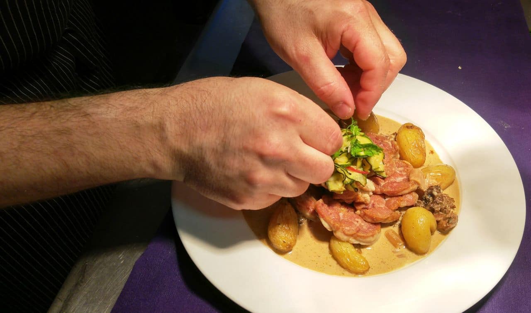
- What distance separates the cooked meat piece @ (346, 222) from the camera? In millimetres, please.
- It's about 354 mm away.
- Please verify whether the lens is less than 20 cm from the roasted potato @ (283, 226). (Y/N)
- N
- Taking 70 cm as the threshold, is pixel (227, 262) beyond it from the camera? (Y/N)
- N
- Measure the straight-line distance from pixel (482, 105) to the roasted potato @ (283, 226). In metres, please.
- Estimated: 0.261 m.
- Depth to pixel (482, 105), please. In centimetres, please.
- I'd estimate 47.8 cm.
